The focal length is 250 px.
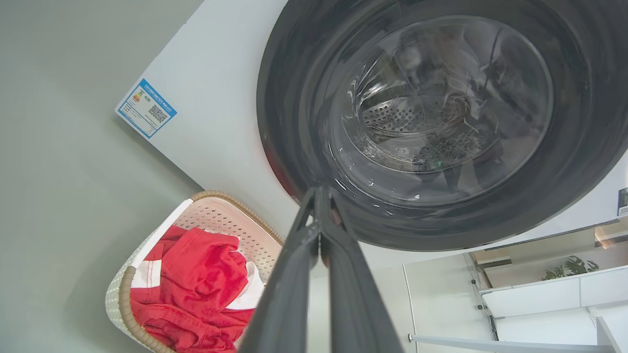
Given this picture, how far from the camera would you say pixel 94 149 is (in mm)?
429

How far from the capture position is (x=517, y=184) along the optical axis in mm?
373

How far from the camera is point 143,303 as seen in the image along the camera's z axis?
353mm

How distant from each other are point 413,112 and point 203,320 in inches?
18.62

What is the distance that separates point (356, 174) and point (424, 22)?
0.775 feet

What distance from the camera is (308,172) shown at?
1.356 ft

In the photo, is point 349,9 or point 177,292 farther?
point 177,292

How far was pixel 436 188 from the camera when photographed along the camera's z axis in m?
0.449

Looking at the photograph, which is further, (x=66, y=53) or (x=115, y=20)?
(x=115, y=20)

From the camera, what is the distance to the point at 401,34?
30.4cm

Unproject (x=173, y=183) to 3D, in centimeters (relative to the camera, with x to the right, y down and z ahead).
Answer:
(-29.4, 1.6, 52.5)

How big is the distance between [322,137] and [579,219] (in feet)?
1.432

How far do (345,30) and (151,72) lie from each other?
0.961ft

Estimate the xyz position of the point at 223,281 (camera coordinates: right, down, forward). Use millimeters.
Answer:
(-160, 188, 439)

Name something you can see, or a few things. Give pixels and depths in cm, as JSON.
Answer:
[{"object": "basket", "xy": [219, 223], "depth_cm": 47.5}]

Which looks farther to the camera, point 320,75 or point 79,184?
point 79,184

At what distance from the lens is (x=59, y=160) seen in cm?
38.2

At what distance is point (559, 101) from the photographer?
28.6 centimetres
